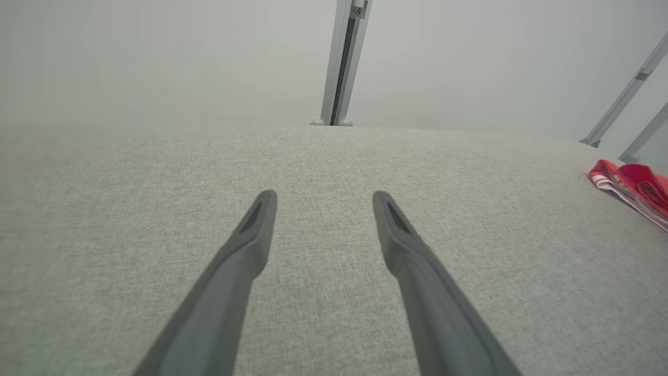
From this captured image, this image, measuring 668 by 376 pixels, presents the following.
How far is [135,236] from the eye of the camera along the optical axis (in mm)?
155

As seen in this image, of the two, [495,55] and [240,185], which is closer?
[240,185]

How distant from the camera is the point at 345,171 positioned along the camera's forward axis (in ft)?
0.80

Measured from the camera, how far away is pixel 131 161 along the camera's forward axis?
0.714ft

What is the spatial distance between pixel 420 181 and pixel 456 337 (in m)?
0.21

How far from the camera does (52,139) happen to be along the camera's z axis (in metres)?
0.23

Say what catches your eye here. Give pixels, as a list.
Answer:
- garment [632,183]

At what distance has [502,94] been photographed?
72.9cm

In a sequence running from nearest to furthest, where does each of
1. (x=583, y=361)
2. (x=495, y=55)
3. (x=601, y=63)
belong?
(x=583, y=361)
(x=495, y=55)
(x=601, y=63)

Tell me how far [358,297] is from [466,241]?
100 millimetres

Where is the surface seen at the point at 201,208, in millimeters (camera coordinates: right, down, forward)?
(-94, 20, 181)

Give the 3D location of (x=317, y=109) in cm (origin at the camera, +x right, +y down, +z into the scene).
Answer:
(-3.9, -17.3, 62.0)

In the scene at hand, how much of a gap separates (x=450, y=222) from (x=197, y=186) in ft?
0.67

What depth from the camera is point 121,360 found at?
4.17 inches

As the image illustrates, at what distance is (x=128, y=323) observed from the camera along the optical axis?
11.8cm

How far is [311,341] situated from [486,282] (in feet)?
0.39

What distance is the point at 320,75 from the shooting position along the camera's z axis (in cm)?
57.3

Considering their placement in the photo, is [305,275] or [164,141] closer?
[305,275]
